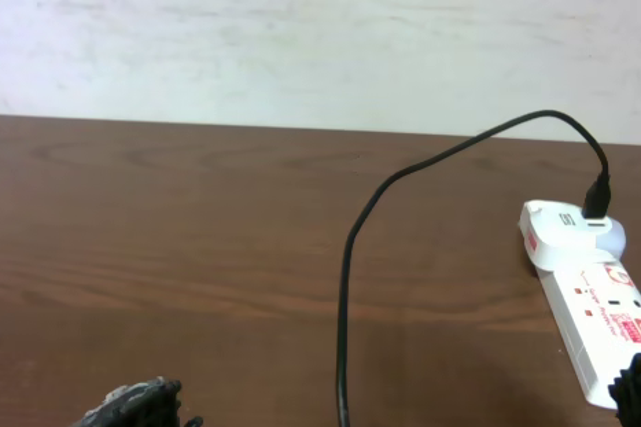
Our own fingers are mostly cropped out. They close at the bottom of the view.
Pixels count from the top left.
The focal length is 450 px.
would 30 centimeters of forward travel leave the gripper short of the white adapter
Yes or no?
no
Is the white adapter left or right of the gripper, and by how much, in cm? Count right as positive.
14.1
